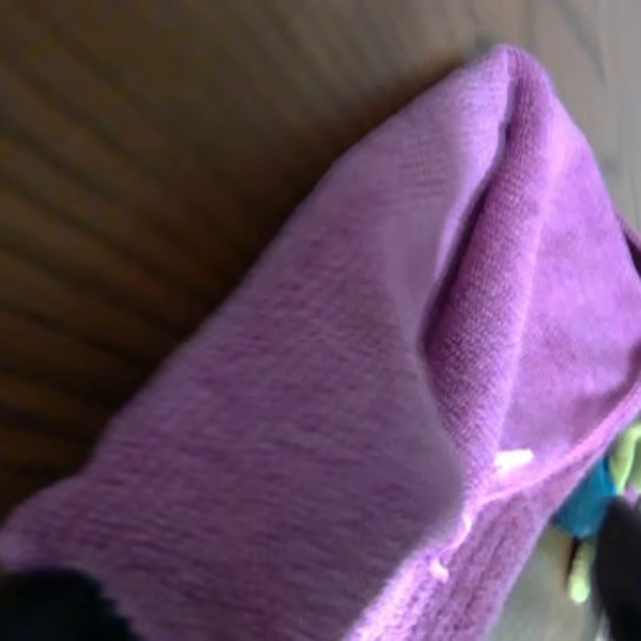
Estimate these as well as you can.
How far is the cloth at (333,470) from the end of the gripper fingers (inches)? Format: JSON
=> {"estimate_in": 0.6}
